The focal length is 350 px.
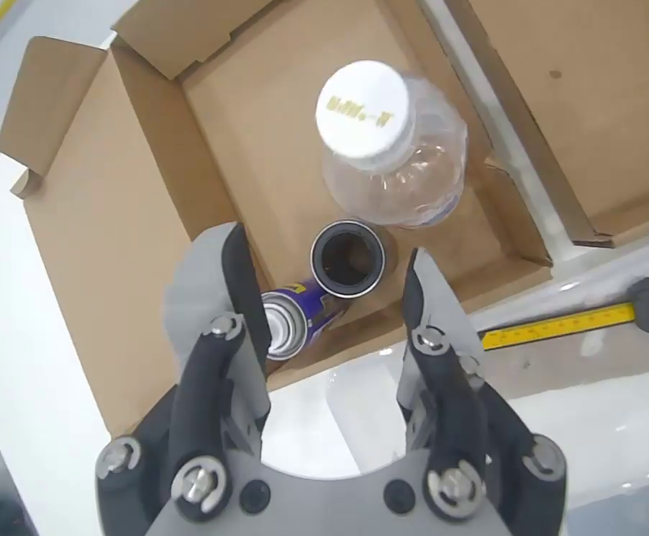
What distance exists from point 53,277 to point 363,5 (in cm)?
45.3

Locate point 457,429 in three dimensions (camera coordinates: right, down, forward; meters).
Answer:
(0.028, 0.033, 0.071)

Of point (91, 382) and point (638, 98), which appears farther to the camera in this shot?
point (91, 382)

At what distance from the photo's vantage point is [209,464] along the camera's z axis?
64 mm

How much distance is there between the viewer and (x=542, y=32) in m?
0.23

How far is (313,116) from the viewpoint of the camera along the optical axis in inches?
11.44

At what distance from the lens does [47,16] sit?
60.38 inches

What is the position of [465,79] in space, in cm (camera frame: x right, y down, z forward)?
(10.7, -14.3, 25.1)

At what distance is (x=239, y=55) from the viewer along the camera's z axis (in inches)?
12.03

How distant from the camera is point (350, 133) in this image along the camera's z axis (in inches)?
4.05

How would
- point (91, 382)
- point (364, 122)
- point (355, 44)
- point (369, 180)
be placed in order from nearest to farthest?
point (364, 122), point (369, 180), point (355, 44), point (91, 382)

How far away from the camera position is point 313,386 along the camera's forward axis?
31.9 centimetres

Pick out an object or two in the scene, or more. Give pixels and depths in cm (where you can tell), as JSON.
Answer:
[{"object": "white cap", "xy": [391, 161], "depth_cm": 11.2}, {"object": "blue spray can", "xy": [291, 318], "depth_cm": 20.8}, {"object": "dark metal ring", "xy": [349, 256]}]

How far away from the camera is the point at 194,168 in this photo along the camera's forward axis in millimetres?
302

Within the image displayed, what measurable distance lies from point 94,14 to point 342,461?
2028 millimetres

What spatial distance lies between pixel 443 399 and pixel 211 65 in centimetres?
35.3

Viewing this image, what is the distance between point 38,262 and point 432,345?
0.52 meters

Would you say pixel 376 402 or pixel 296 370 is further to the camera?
pixel 376 402
